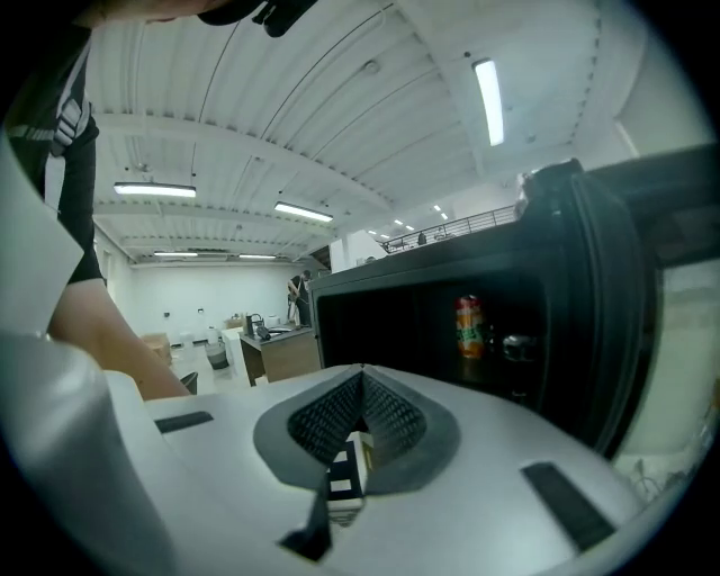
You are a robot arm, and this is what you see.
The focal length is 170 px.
Question: closer to camera: the spot at <291, 179> or the spot at <279, 154>?
Answer: the spot at <279, 154>

Question: I want to know how far the spot at <392, 262> is from the spot at <223, 298>. Roughly is fine.
Answer: 6.1m

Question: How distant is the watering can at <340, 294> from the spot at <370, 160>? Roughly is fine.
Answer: not in frame

Question: At which pixel can you see a can, and how far away, in meters?
Answer: <469, 327>, 0.3m

